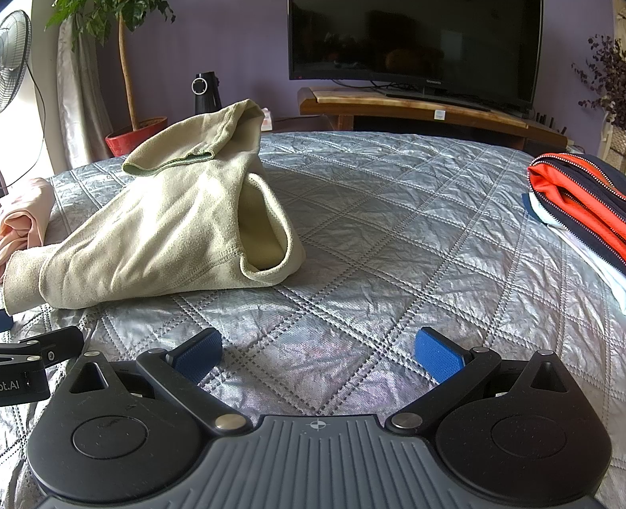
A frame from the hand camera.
distance from camera to the spot at pixel (208,339)? Tell me briefly.
Around 111 mm.

distance from camera to the spot at pixel (183,451)? Tell me briefly.
Around 42 mm.

distance from camera to the spot at pixel (308,159)? Tell me briefly.
Around 333 mm.

distance from camera to the spot at pixel (306,390)? Tell me briefly.
Around 117 mm.

distance from camera to the spot at pixel (139,183)? Tell me briefly.
Around 178 mm.

distance from camera to the spot at pixel (276,230)? Tell me briefly.
Around 151 mm.

The spot at pixel (439,376) — depth? Tell me briefly.
102 mm.

Distance of the spot at pixel (439,376) relative to the spot at pixel (183,451)? Tell me briefly.
approx 95 mm

